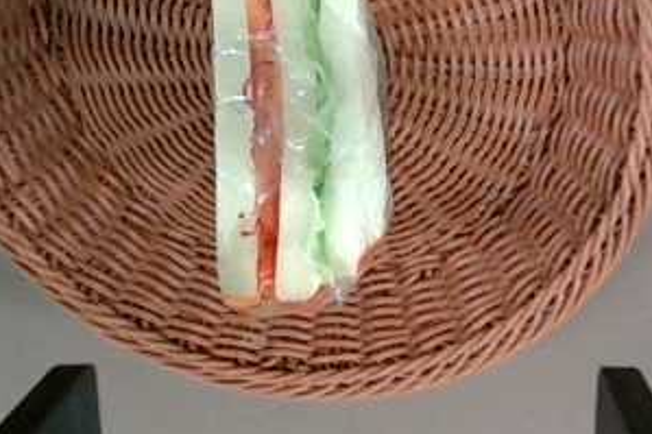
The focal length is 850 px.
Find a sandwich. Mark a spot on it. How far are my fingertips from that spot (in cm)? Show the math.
Where the fingertips would meet: pixel (355, 378), depth ≈ 16.3 cm
Sandwich: pixel (304, 195), depth ≈ 26.6 cm
Ahead = object depth - fingertip depth = 26.6 - 16.3 = 10.3 cm
Right of the fingertips ≈ -2.4 cm
Down from the fingertips ≈ -2.5 cm
Straight-line distance = sqrt(ahead^2 + right^2 + down^2) = sqrt(10.3^2 + (-2.4)^2 + (-2.5)^2) = 10.9 cm
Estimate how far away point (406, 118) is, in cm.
35.4
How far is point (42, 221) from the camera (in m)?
0.359
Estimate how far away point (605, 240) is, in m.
0.324
